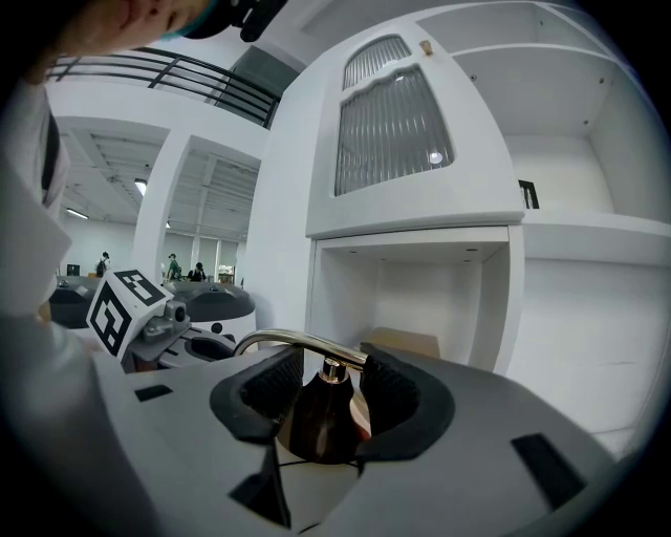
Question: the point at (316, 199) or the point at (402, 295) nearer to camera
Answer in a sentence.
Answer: Pretty sure it's the point at (316, 199).

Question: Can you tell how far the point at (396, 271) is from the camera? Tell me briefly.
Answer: Depth: 40.6 cm.

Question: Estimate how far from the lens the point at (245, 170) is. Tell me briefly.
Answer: Roughly 179.9 cm.

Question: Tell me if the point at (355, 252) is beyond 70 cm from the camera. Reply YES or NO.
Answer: NO

